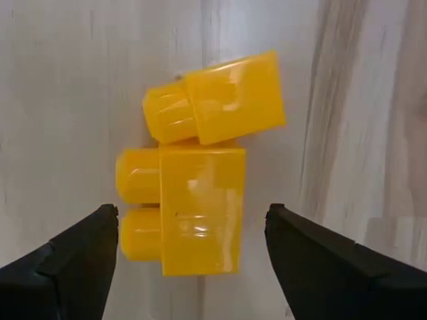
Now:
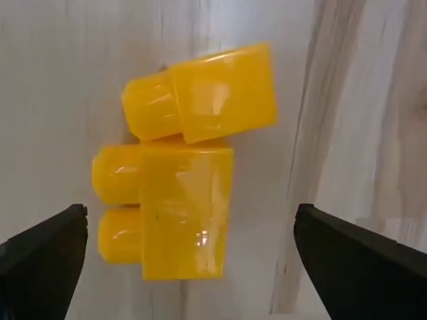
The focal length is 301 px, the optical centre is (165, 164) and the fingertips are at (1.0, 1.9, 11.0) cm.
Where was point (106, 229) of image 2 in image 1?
[129, 229]
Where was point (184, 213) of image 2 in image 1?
[200, 212]
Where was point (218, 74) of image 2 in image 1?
[229, 81]
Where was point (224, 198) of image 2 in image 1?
[239, 196]
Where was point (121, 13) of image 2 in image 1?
[140, 29]
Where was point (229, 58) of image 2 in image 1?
[239, 66]
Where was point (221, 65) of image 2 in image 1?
[232, 72]
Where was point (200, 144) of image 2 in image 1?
[214, 146]
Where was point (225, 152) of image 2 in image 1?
[238, 152]
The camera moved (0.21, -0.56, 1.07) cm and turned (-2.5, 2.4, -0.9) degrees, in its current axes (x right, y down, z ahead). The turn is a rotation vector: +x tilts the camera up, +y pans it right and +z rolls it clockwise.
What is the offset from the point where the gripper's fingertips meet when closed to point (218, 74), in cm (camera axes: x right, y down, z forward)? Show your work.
In image 1: (229, 81)
Lens distortion: small
With the camera's turn undone = (229, 81) rotated by (2.5, -2.4, 0.9) degrees = (218, 68)
Shift in y = 68 - 74 = -6 px, too small to triangulate
Estimated depth ~ 11.1 cm
Right of the camera = (x - centre x) * depth / focal length = (218 - 165) * 11.1 / 301 = 2.0 cm
Down from the camera = (y - centre y) * depth / focal length = (74 - 164) * 11.1 / 301 = -3.3 cm
From the fingertips = (right, down, depth) - fingertips = (2.0, -3.3, 11.1) - (1.0, 1.9, 11.0) = (1.0, -5.2, 0.1) cm
Between the fingers? no
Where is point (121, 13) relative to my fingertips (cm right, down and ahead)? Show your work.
In image 1: (140, 29)
Lens distortion: small
With the camera's turn undone = (140, 29) rotated by (2.5, -2.4, 0.9) degrees = (129, 12)
Shift in x = 129 - 121 = 8 px, too small to triangulate
Estimated depth ~ 12.9 cm
Right of the camera = (x - centre x) * depth / focal length = (121 - 165) * 12.9 / 301 = -1.9 cm
Down from the camera = (y - centre y) * depth / focal length = (13 - 164) * 12.9 / 301 = -6.5 cm
From the fingertips = (right, down, depth) - fingertips = (-1.9, -6.5, 12.9) - (1.0, 1.9, 11.0) = (-2.9, -8.4, 1.9) cm
Between the fingers? no
